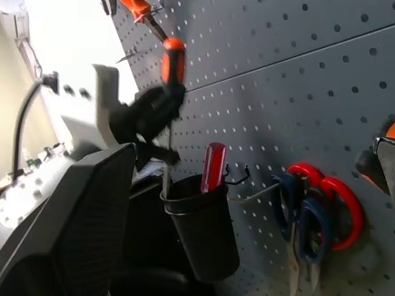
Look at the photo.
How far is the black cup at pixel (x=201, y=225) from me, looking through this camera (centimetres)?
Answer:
approximately 41.5 centimeters
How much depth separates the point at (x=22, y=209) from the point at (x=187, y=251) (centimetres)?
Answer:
approximately 16.6 centimeters
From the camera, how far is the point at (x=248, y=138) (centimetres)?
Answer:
approximately 41.2 centimeters
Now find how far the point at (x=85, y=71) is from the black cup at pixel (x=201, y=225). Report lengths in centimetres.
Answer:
approximately 22.7 centimeters
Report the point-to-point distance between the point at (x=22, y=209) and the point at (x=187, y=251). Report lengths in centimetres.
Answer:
approximately 21.8 centimeters
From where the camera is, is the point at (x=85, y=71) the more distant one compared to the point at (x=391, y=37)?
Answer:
yes
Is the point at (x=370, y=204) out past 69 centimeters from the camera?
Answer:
no
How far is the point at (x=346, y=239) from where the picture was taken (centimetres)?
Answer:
approximately 32.5 centimeters
